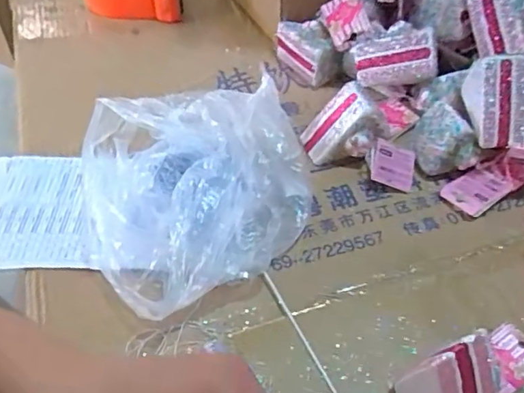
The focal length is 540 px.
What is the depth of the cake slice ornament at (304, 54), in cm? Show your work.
Edges: (312, 20), (312, 88)
Real size ≈ 8.6 cm
Size in the image = 88 - 20 = 68 px
Depth = focal length × real size / size in the image = 540 × 8.6 / 68 = 68.3 cm
